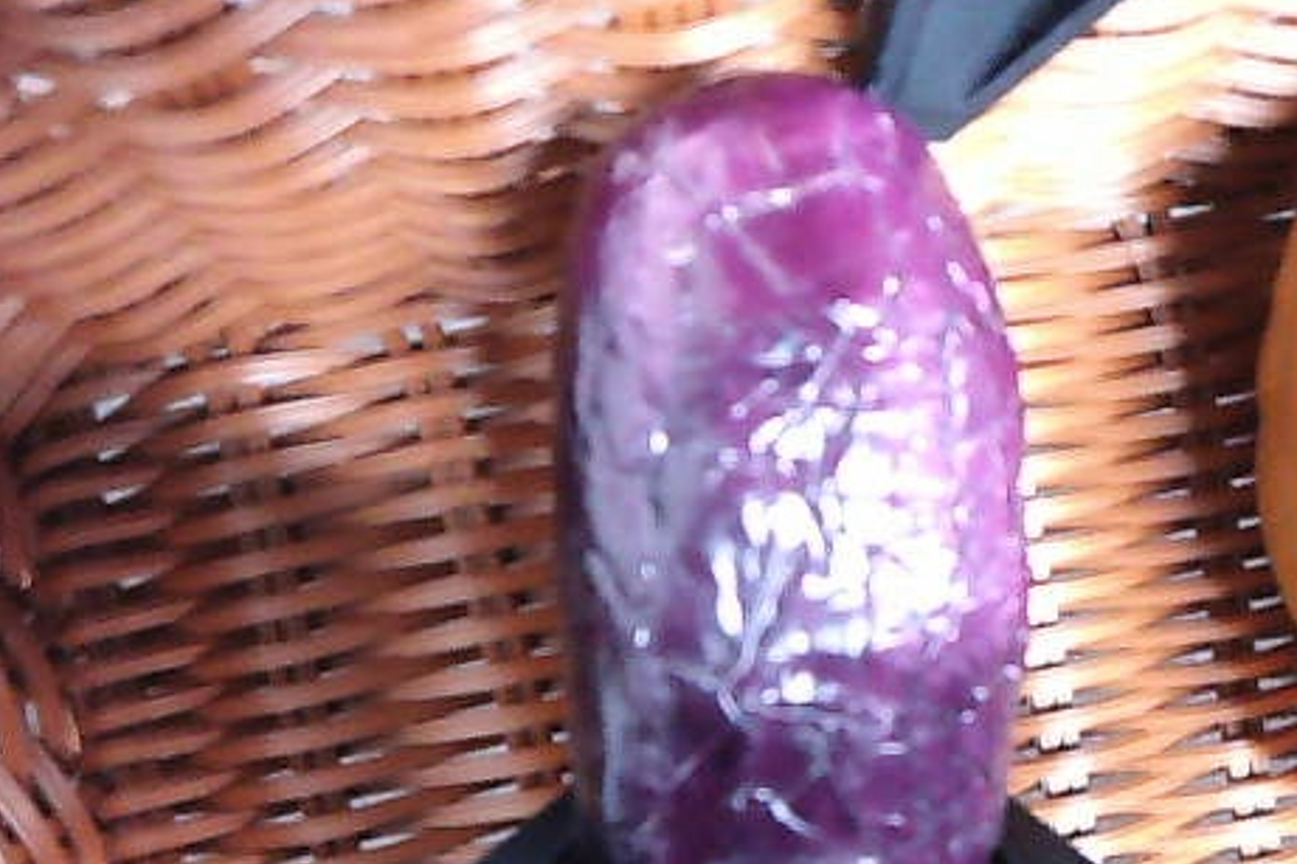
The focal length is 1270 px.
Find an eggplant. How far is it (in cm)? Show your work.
Location: (794, 409)
Edge pixels: (571, 657), (1023, 646)
Size in the image = √((1023 − 571)² + (657 − 646)²) = 452 px
Actual size ≈ 3.1 cm
Distance = focal length × actual size / size in the image = 1270 × 3.1 / 452 = 8.7 cm
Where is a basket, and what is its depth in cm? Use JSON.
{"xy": [226, 144], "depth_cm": 11.8}
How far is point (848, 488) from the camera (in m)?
0.082
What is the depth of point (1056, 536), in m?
0.165
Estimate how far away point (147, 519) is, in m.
0.156
